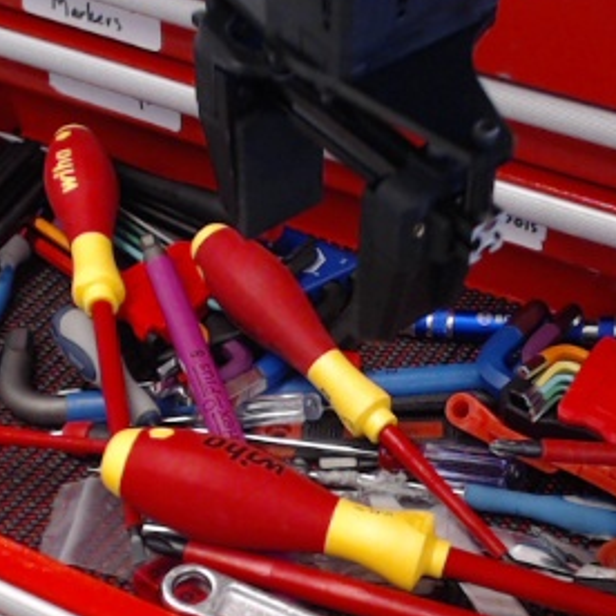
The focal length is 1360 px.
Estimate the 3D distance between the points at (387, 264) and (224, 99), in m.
0.060
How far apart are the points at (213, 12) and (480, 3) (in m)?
0.069
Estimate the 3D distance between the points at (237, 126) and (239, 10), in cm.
3.1
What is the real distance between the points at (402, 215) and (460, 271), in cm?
3.9
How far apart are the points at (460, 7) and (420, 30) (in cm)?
1.1
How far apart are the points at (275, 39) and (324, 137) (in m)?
0.025
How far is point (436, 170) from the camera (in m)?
0.281
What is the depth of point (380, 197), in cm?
28.4
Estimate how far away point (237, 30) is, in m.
0.311
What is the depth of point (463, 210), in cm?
28.4
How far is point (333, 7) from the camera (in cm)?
26.8
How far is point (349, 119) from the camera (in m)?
0.303
